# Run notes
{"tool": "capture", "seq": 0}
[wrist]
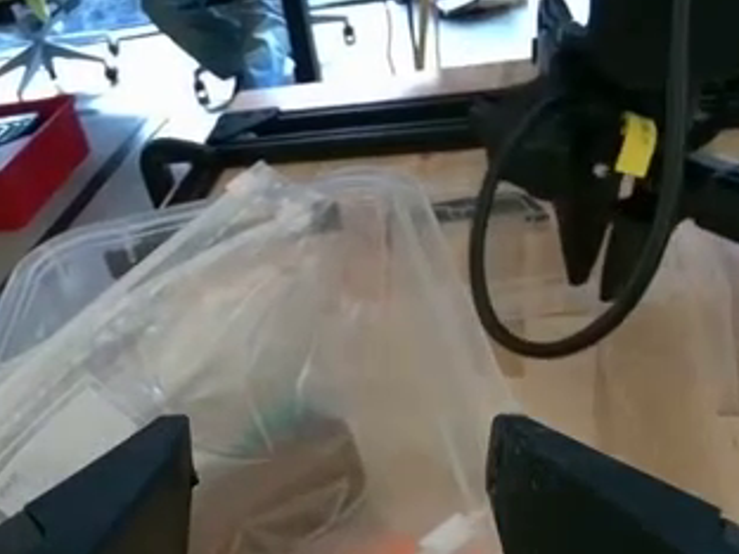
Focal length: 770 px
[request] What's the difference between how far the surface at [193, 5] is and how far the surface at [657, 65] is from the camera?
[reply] 227.0 cm
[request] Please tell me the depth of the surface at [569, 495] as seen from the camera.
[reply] 8.1 cm
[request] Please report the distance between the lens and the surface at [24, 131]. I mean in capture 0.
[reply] 261.9 cm
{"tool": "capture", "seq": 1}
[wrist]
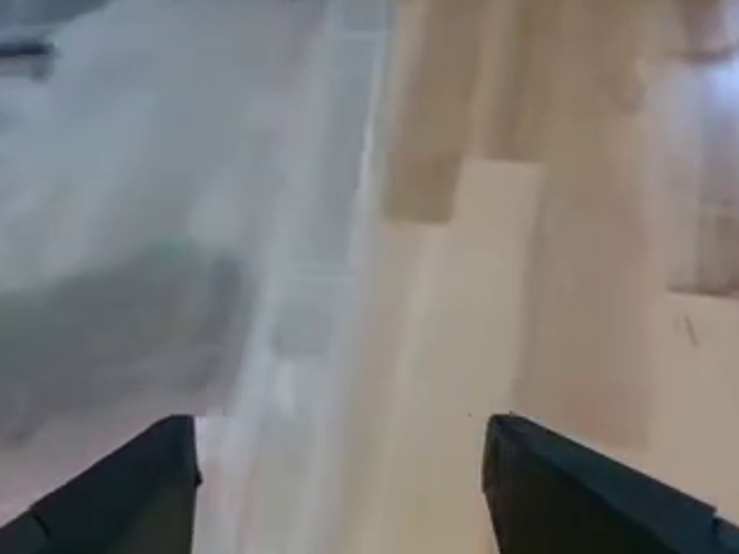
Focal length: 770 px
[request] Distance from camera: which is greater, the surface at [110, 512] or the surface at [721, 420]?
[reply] the surface at [721, 420]
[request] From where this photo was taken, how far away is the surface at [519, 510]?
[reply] 9.1 cm
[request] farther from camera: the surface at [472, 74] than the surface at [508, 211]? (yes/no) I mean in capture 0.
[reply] yes
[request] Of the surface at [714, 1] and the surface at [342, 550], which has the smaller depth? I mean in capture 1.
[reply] the surface at [342, 550]
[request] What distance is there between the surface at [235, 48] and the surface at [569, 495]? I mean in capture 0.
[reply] 270.1 cm
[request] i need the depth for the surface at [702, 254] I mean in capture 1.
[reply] 35.9 cm
